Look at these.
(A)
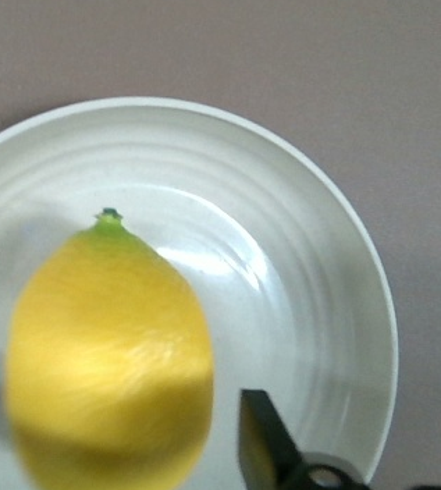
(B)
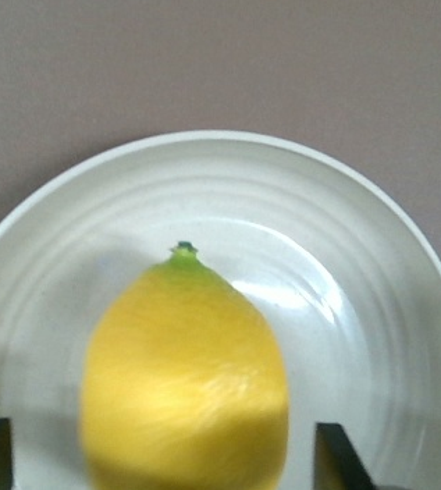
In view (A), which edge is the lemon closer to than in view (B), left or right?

Left.

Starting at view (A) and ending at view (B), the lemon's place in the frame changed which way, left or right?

Right.

